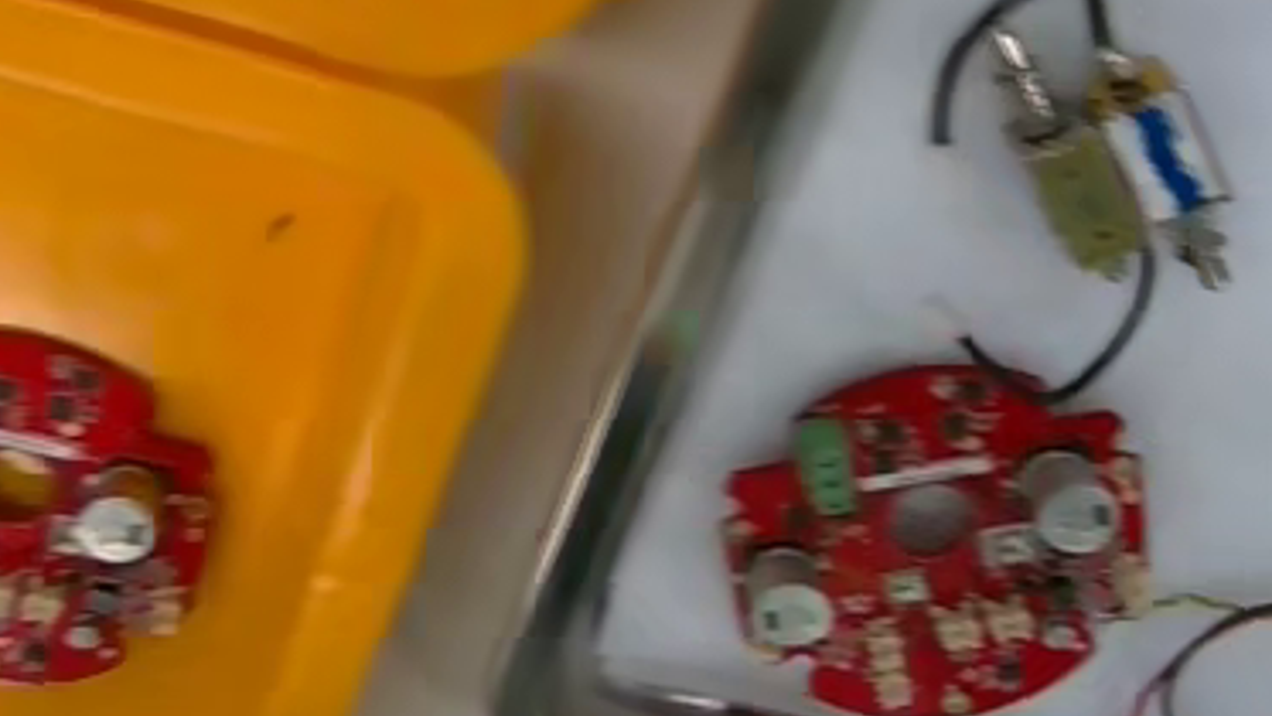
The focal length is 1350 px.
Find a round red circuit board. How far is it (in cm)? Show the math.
Position in the image: (908, 547)
Edges: (728, 543), (1144, 543)
Apparent span = 1144 - 728 = 416 px
Actual span ~ 9.1 cm
Distance from the camera = focal length * actual span / apparent span = 1350 * 9.1 / 416 = 29.5 cm
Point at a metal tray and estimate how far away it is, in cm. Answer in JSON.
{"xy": [557, 714], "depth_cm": 30.8}
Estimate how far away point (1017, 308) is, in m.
0.280
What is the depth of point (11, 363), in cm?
29.2
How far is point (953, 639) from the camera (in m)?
0.303
